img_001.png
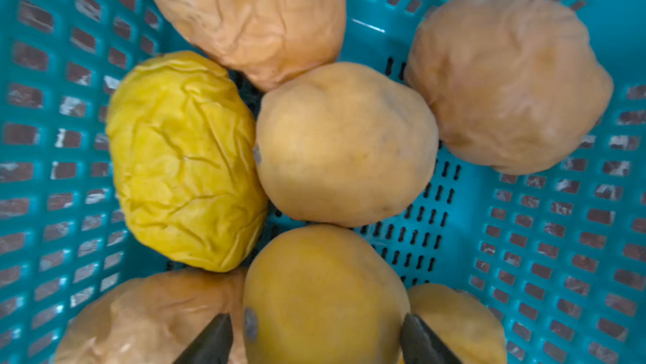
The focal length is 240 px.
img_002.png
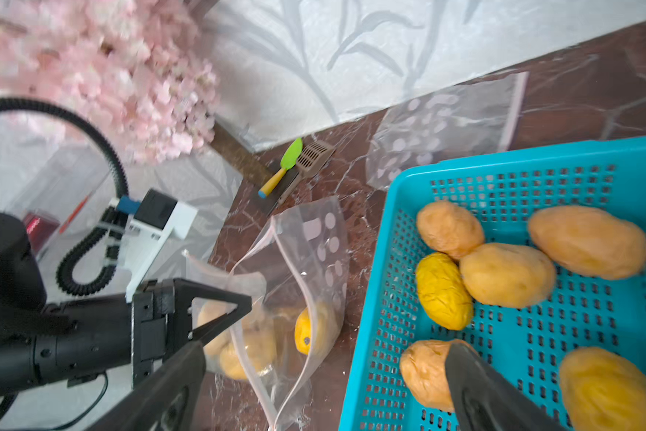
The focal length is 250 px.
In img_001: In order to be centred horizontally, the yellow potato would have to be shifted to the right.
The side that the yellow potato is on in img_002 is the right.
